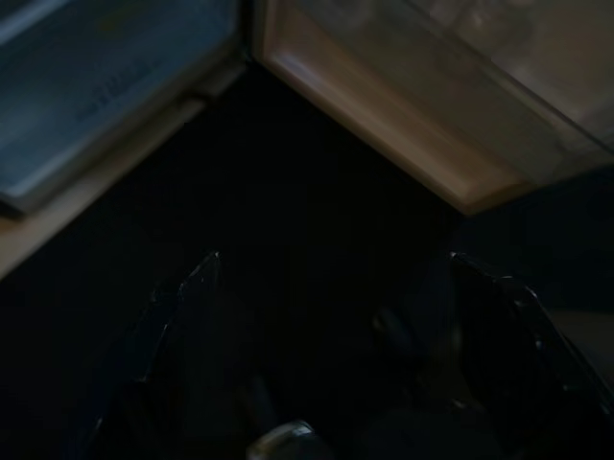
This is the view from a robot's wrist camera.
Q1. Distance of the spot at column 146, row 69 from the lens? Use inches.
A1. About 23.2in from the camera.

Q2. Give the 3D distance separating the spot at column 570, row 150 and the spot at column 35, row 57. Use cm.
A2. Around 60.2cm.

